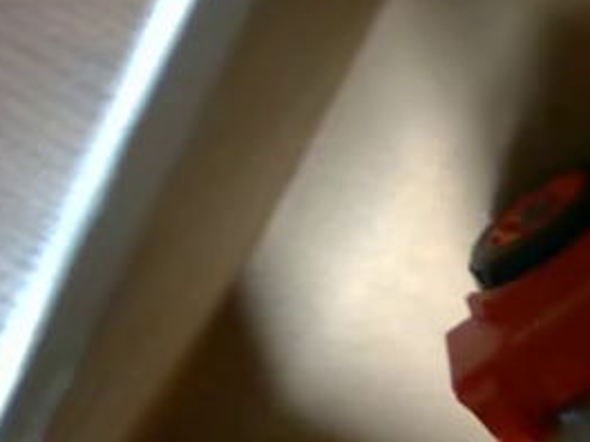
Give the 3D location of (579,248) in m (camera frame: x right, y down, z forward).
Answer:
(0.044, 0.004, 0.108)

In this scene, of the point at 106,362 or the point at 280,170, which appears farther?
the point at 106,362

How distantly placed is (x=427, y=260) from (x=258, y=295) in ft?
0.126

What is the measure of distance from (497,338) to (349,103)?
65 mm

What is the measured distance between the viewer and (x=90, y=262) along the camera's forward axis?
0.167 meters

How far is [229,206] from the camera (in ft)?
0.523

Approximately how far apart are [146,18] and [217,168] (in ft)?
0.110

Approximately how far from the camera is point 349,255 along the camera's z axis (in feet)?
0.511

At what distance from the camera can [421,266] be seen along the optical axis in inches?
6.02

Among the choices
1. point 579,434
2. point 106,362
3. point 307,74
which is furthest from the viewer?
point 106,362

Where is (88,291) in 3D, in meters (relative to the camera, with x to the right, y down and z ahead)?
(-0.046, 0.016, 0.170)

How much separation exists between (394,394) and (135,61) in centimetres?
9.0

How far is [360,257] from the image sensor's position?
0.155m

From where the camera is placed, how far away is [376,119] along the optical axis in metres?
0.149

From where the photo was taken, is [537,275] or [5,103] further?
[5,103]

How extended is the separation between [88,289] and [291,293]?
1.82 inches

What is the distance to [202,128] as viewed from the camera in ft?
0.517

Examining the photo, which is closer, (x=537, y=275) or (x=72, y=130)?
(x=537, y=275)

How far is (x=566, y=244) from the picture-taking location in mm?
116

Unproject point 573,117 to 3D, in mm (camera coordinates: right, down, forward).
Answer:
(56, -21, 140)

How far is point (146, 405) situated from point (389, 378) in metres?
0.058

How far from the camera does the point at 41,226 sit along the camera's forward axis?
171 millimetres

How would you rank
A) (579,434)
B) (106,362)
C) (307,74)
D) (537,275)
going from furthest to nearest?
1. (106,362)
2. (307,74)
3. (537,275)
4. (579,434)
